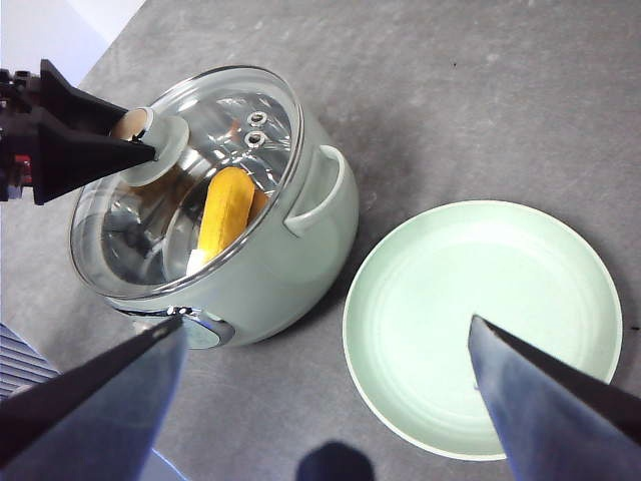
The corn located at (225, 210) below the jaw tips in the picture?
no
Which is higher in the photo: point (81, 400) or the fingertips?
the fingertips
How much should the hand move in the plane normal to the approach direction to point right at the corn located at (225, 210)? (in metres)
left by 0.095 / down by 0.055
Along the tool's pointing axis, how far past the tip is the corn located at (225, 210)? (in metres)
0.285
